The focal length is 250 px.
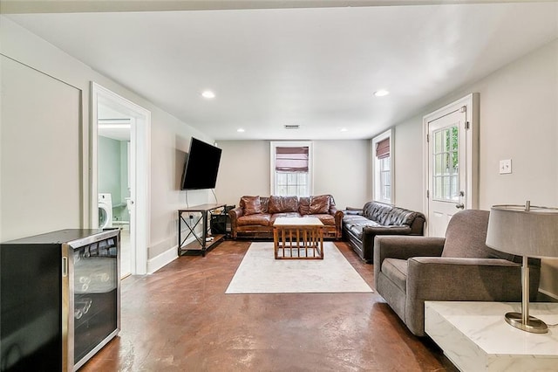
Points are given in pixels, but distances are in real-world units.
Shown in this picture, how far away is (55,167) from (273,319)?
2.13m

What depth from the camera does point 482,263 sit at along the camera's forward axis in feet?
5.65

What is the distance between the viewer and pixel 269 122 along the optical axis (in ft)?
14.2

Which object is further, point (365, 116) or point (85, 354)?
point (365, 116)

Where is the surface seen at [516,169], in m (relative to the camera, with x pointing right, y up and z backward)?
(2.04, 0.14, -2.13)

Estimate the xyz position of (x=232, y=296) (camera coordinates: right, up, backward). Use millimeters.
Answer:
(-487, -1151, -2592)

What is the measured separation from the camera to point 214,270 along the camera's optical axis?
3.39 meters

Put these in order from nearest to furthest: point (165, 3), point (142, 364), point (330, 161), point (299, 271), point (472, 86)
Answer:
point (165, 3), point (142, 364), point (472, 86), point (299, 271), point (330, 161)

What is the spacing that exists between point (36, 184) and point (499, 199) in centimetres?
384

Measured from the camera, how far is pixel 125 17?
1.55m

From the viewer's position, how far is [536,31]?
1.72m

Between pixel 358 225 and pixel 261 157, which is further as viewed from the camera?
pixel 261 157

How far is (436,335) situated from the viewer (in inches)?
61.3

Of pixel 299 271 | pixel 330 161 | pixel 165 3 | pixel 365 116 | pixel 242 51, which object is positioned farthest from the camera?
pixel 330 161

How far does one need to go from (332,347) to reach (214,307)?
3.78 feet

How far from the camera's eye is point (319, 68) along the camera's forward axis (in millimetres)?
2225

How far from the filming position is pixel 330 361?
1635 millimetres

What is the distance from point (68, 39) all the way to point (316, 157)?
5.00m

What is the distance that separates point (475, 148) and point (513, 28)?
1236 mm

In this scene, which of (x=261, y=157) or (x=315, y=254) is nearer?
(x=315, y=254)

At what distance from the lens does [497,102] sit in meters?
2.33

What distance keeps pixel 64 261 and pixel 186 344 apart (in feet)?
3.26

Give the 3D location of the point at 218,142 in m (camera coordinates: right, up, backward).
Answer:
(-1.52, 1.08, -6.21)
